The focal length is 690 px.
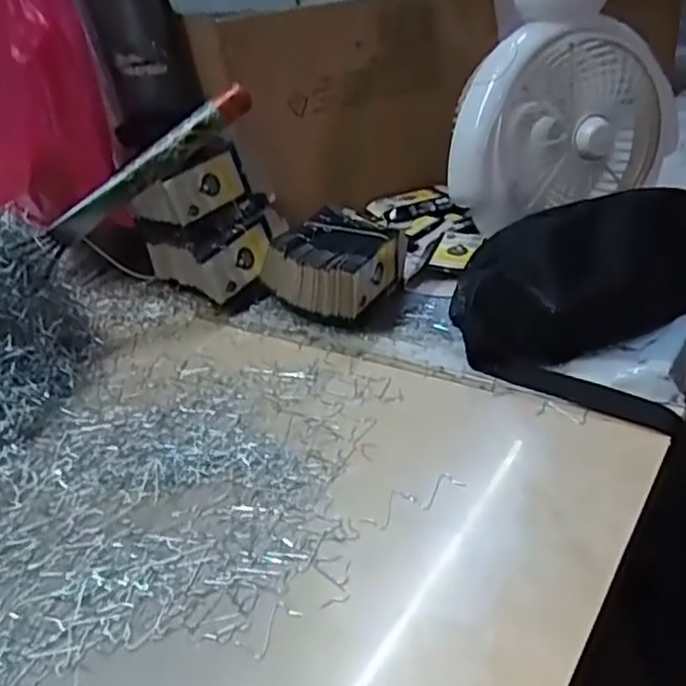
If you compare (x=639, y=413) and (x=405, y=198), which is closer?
(x=639, y=413)

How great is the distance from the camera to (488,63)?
0.619 m

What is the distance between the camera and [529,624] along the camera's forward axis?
364 millimetres

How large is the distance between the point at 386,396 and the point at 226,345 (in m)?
0.185

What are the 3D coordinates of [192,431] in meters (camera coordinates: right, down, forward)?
(-0.117, 0.068, 0.541)

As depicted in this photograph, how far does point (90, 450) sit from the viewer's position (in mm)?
539

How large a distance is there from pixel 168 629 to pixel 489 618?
0.583ft

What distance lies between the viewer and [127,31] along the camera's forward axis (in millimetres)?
724

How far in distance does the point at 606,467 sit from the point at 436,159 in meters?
0.560

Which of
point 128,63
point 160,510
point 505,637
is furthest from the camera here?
point 128,63

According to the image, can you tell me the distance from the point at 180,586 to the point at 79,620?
0.058 metres

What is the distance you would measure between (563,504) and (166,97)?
22.69 inches

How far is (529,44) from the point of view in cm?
62.2

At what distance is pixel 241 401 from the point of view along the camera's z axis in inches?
22.49

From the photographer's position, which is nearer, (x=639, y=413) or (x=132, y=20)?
(x=639, y=413)

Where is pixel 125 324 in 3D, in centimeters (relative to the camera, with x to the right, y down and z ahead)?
(-22.4, -1.9, 71.9)

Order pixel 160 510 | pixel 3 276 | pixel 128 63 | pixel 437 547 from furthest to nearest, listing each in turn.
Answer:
pixel 128 63, pixel 3 276, pixel 160 510, pixel 437 547

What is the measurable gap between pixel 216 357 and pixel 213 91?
0.352 metres

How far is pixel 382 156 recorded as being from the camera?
89.1 cm

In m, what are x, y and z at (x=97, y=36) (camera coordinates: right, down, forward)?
(-0.248, -0.308, 0.705)

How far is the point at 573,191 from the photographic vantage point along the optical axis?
0.758 meters

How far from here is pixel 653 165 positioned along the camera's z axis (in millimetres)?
736

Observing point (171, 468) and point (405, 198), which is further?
point (405, 198)
